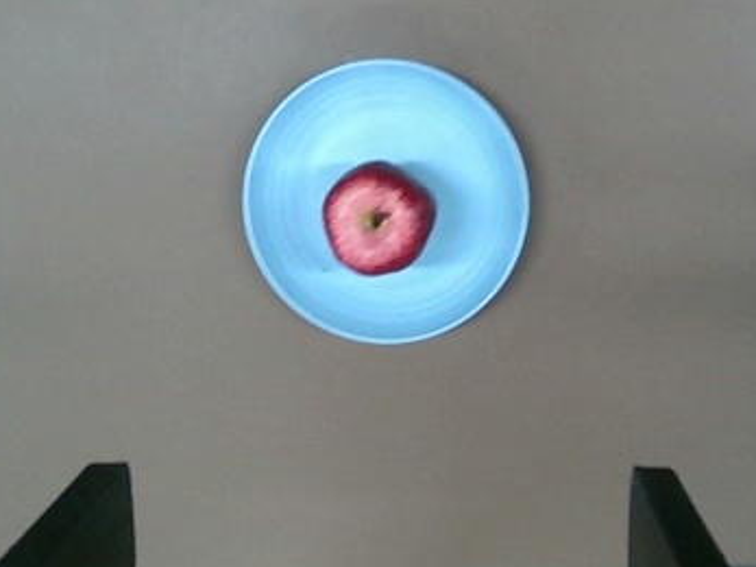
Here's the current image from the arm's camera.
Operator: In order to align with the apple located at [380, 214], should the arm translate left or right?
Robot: Should be left.
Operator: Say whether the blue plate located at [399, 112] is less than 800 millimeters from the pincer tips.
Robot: yes
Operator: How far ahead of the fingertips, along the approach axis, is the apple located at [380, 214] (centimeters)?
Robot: 36.9 centimeters ahead.
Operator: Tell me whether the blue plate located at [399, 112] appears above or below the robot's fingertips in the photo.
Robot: In the photo, the blue plate located at [399, 112] is above the robot's fingertips.
